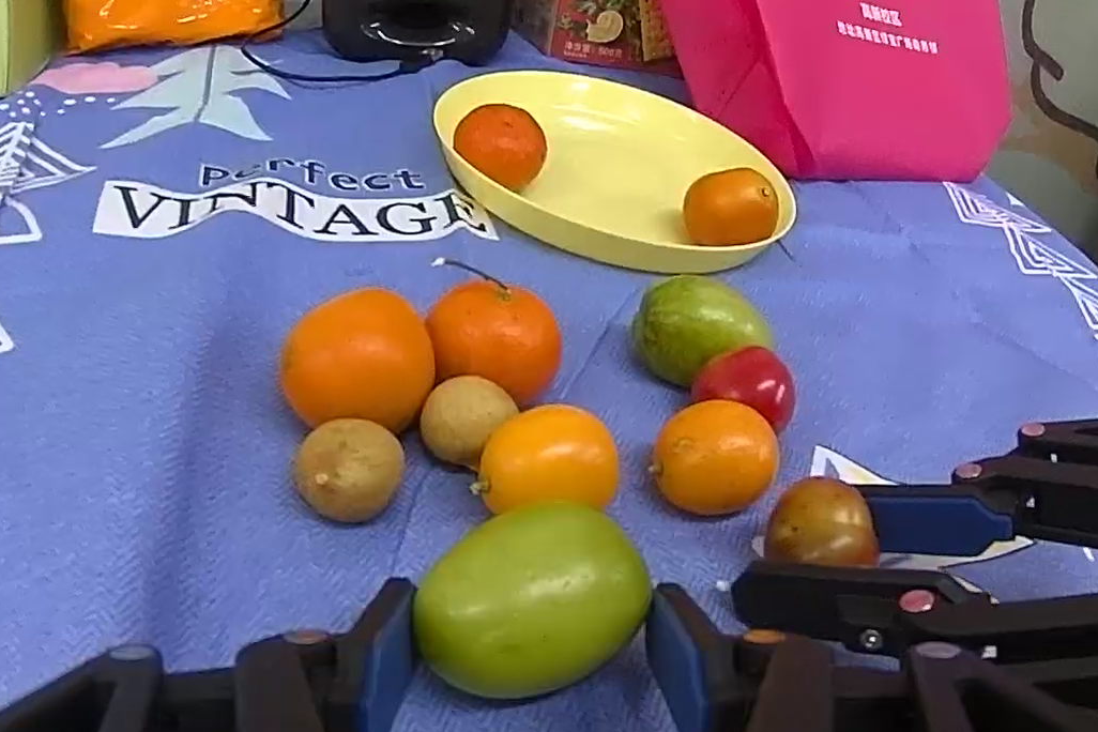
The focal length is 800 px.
* **the smooth green fruit at (542, 591) width (real):** 4.3 centimeters
* **deeper of the smooth green fruit at (542, 591) and the small tan fruit at (351, 460):** the small tan fruit
* **which farther the plate vs the brown fruit at (821, 523):** the plate
* **the small tan fruit at (351, 460) physical width:** 2.6 centimeters
* **estimated 3D distance, the plate at (624, 156) to the smooth green fruit at (542, 591):** 32.6 centimeters
